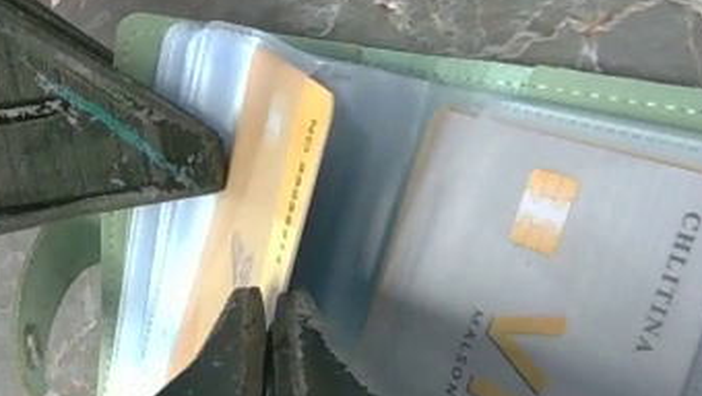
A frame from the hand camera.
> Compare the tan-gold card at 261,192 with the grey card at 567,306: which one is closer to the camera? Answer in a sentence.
From the camera's viewpoint, the closer of the tan-gold card at 261,192 and the grey card at 567,306 is the grey card.
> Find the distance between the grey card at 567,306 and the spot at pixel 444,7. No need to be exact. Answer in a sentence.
Taking depth into account, the grey card at 567,306 and the spot at pixel 444,7 are 6 cm apart.
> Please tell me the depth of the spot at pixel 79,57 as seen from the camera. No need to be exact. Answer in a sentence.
In this image, the depth of the spot at pixel 79,57 is roughly 18 cm.
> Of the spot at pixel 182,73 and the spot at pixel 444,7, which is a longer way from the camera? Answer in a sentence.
Of the spot at pixel 182,73 and the spot at pixel 444,7, the more remote from the camera is the spot at pixel 182,73.
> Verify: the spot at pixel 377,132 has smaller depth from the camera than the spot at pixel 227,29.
Yes.
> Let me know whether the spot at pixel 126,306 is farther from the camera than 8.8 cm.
Yes.
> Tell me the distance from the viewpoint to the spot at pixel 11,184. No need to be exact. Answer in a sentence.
The camera is separated from the spot at pixel 11,184 by 18 cm.
